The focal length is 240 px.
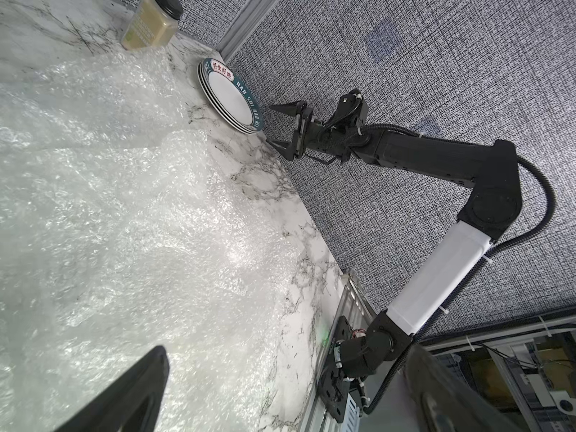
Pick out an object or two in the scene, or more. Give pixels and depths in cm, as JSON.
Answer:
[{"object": "bubble wrap", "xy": [79, 223], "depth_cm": 22.8}]

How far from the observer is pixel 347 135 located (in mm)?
480

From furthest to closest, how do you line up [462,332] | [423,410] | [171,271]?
[462,332] → [171,271] → [423,410]

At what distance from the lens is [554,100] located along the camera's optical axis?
0.513 metres

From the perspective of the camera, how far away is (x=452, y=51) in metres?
0.545

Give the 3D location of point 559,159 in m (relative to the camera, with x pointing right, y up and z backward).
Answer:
(0.580, 0.114, -0.536)

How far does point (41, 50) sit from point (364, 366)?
62.3cm

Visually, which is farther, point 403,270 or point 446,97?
point 403,270

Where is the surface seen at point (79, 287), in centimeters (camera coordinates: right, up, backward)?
(-18.7, -6.0, -20.9)

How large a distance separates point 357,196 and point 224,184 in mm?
403

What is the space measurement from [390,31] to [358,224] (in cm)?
44.7

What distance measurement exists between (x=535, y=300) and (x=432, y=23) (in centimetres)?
66.2

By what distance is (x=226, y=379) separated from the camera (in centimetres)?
28.4

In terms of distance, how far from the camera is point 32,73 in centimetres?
25.2

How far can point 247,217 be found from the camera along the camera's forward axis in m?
0.453

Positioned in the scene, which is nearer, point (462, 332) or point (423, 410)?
point (423, 410)

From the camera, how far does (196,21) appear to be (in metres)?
0.614

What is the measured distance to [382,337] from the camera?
401 millimetres
